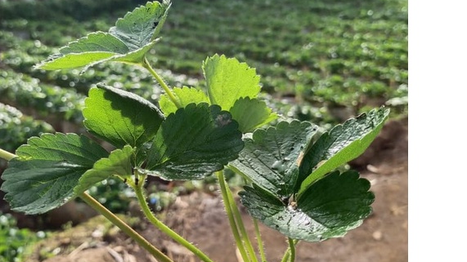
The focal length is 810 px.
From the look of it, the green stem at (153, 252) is 45.7 cm from the camera.
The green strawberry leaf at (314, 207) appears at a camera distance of 44.0 cm.
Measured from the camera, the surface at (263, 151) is 46.0 cm away.
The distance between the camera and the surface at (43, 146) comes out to 44.5 cm.
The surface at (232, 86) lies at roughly 48.4 cm from the camera.
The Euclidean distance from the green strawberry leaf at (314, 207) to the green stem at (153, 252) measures 9.4 cm.
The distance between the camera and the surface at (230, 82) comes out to 48.4 cm.
